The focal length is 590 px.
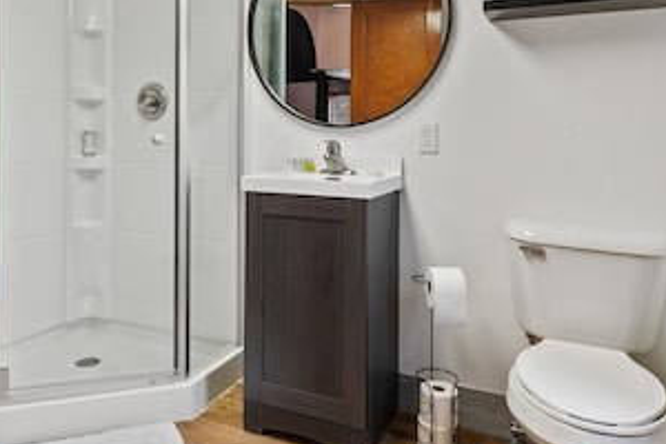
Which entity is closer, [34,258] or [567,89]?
[567,89]

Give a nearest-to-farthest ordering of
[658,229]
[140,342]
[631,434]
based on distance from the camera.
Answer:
[631,434] < [658,229] < [140,342]

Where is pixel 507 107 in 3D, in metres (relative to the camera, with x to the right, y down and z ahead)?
(0.64, -0.45, 2.27)

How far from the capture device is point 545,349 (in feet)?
6.44

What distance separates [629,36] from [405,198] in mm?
980

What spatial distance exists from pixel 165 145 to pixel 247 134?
0.42m

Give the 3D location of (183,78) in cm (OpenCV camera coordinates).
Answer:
(-63, -60, 231)

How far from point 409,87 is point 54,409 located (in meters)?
1.81

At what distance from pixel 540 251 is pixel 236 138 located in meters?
1.37

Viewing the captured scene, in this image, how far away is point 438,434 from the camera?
7.28ft

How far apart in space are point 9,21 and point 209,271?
4.45ft

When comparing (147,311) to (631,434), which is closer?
(631,434)

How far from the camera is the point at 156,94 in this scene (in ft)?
8.04

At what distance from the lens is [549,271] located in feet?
6.80

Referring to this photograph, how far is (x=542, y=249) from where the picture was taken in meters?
2.07

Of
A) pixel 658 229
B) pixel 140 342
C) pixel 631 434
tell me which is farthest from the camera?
pixel 140 342

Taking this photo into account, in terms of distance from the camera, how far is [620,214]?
2170 mm

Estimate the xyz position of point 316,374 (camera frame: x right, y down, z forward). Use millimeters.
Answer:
(-78, 522, 2209)

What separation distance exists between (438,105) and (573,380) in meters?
1.09

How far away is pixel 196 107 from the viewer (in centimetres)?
241

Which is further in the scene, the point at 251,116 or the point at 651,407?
the point at 251,116

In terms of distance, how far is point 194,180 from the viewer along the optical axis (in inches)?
96.6

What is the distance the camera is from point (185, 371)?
2.41 metres
